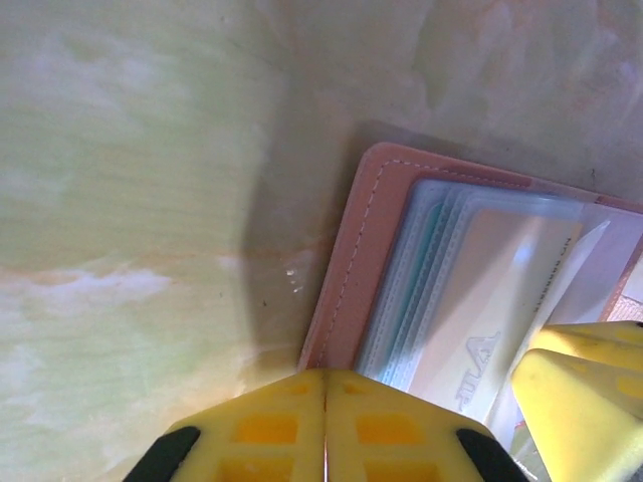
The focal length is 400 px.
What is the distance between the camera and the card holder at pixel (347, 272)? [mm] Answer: 84 millimetres.
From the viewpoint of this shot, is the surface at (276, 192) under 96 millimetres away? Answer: Yes.
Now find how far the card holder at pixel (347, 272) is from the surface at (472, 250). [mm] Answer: 32 millimetres.
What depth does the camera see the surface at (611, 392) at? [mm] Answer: 97 millimetres.
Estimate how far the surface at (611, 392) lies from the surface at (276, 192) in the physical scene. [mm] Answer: 95 millimetres.
